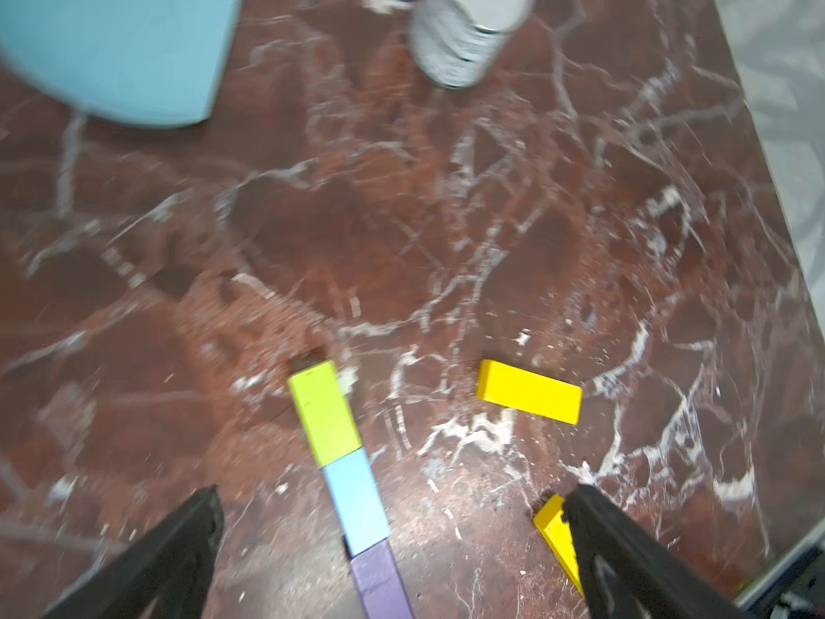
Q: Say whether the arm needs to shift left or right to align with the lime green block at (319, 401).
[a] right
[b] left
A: [b] left
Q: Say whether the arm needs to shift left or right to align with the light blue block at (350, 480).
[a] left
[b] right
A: [a] left
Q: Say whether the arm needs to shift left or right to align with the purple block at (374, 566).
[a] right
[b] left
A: [b] left
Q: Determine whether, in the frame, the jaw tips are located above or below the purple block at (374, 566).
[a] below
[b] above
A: [b] above
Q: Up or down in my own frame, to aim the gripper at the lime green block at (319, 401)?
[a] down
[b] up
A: [a] down
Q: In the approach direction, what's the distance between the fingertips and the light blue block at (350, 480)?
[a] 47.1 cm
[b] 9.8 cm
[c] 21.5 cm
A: [b] 9.8 cm
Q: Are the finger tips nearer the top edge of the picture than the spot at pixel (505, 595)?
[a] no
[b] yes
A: [b] yes
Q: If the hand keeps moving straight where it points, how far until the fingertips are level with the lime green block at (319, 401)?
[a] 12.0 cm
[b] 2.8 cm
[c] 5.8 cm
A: [a] 12.0 cm
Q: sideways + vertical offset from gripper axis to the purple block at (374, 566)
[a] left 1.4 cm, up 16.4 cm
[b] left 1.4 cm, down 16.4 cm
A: [b] left 1.4 cm, down 16.4 cm
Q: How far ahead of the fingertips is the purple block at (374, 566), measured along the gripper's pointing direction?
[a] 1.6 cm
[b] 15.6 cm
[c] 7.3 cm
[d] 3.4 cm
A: [c] 7.3 cm
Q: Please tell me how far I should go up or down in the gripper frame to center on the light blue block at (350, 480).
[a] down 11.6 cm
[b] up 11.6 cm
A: [a] down 11.6 cm
